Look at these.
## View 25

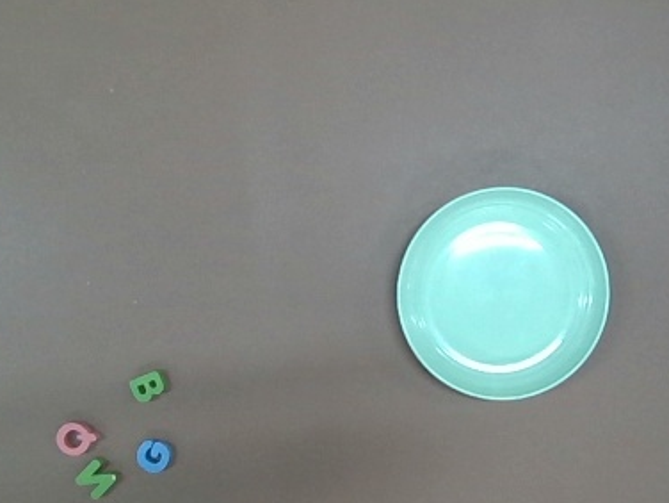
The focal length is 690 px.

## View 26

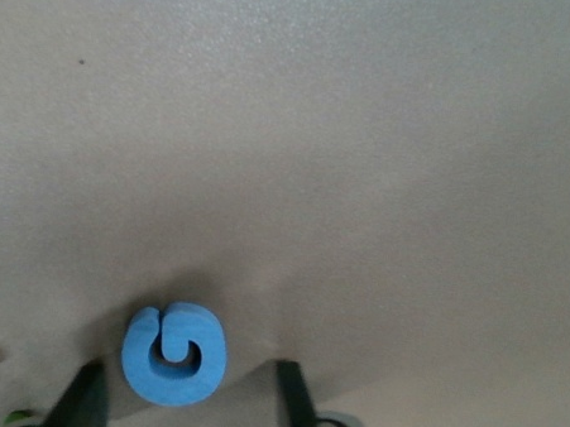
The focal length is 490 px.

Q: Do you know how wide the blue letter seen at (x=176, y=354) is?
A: ~0.031 meters
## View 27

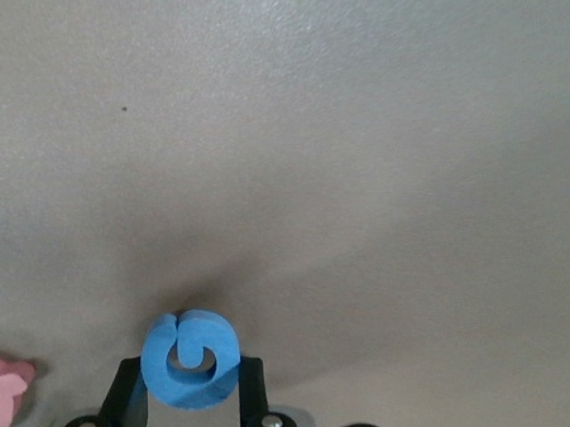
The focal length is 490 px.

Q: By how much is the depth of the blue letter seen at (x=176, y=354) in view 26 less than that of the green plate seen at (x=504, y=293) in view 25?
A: 0.517 meters
